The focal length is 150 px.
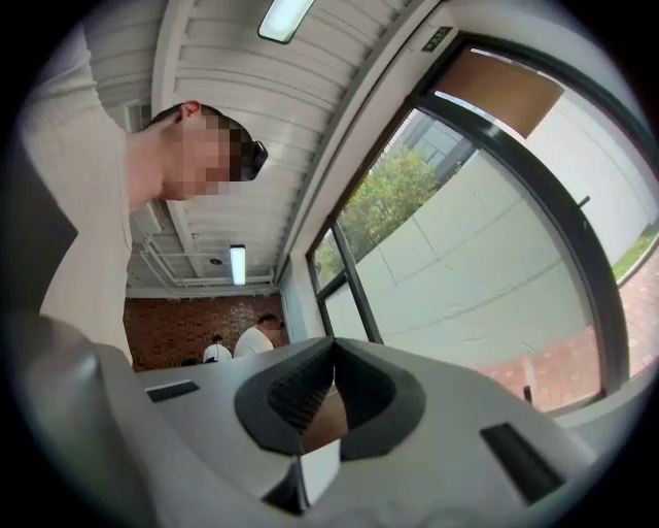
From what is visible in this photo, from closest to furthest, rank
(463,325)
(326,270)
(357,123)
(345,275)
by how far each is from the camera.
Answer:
1. (463,325)
2. (357,123)
3. (345,275)
4. (326,270)

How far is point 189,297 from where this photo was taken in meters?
2.414

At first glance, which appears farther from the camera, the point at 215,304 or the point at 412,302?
the point at 215,304

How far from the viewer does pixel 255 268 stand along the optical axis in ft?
10.151

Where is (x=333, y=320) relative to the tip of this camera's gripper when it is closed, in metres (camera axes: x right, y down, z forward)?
(0.023, 0.760, 1.940)

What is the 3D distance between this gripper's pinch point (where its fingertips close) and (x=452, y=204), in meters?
1.135

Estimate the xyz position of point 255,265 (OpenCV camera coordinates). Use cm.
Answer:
(-155.8, 9.7, 299.3)

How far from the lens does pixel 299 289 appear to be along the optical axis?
232.8 centimetres

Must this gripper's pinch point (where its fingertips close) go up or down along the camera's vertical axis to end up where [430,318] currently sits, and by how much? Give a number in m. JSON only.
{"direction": "down", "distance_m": 0.354}

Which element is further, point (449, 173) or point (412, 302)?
point (412, 302)

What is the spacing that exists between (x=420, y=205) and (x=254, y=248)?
2.496 m

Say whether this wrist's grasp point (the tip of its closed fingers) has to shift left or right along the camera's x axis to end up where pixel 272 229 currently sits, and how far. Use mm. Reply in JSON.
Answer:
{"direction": "left", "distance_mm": 908}

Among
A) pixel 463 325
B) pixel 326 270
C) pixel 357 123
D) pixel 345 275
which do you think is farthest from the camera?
pixel 326 270

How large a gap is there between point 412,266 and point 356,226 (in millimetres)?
774

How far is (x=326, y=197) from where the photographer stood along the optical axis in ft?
5.702

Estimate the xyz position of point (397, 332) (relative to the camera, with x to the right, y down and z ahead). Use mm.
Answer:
(565, 614, 1203)

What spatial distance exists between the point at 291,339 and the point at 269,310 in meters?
0.823

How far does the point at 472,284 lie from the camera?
73.3cm

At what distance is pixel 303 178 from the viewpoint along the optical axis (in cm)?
169.9

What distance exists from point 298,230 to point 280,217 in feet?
1.039

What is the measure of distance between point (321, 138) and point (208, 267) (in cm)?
283.5

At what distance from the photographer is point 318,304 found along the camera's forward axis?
229.7cm

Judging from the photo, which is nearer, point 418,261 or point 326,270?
point 418,261

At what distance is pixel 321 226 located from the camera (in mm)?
2171

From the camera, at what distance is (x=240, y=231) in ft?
6.883

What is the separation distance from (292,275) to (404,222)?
74.11 inches

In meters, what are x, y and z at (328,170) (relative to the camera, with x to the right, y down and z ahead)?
(-0.030, -0.915, 1.449)
